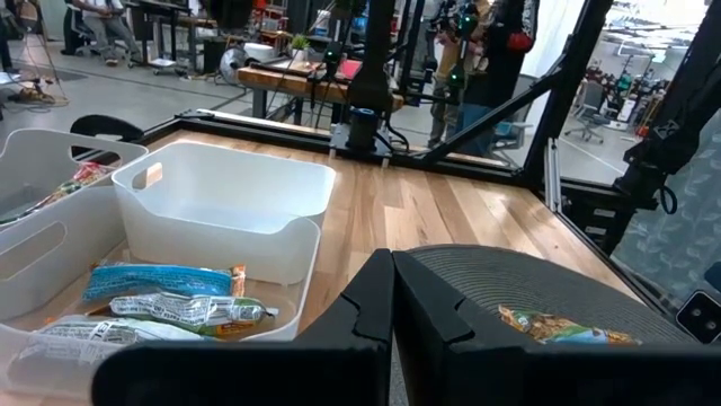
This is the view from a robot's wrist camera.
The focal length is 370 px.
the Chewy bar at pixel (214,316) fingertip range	0.202 m
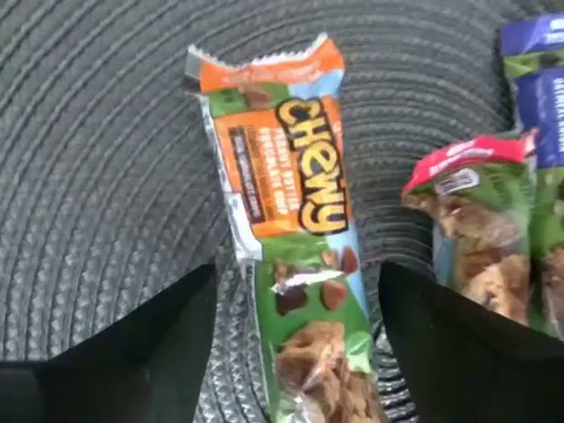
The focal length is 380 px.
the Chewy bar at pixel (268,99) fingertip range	0.049 m
